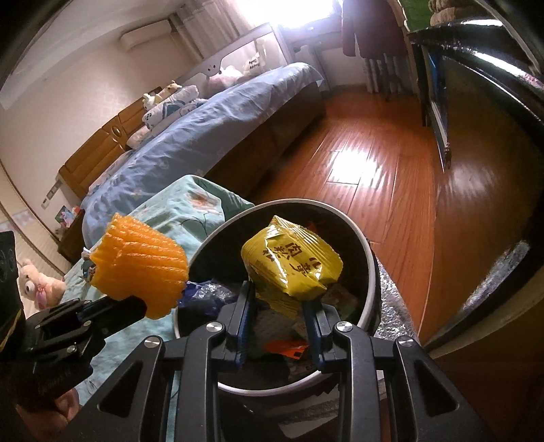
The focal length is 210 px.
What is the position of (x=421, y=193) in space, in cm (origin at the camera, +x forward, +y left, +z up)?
(71.6, -61.1, 16.8)

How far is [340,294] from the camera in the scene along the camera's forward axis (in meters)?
0.202

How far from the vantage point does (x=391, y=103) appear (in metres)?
1.341

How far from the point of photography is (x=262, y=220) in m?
0.253

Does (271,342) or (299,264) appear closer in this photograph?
(299,264)

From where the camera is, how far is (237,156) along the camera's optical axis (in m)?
0.924

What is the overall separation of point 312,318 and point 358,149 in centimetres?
119.6

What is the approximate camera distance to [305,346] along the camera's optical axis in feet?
0.592

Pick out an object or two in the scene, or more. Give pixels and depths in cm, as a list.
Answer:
- yellow snack packet (291,260): 10.3 cm
- blue bed (203,135): 73.2 cm

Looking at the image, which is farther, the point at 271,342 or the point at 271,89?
the point at 271,89

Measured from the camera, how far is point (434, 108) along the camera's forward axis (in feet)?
1.806

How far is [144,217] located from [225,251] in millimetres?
226

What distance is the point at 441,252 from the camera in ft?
1.150

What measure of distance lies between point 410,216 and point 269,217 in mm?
673

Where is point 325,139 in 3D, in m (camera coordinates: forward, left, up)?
(1.266, -0.330, 0.626)

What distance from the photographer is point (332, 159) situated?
1.094m

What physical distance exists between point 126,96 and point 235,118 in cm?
235.0

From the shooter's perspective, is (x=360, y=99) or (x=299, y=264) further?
(x=360, y=99)
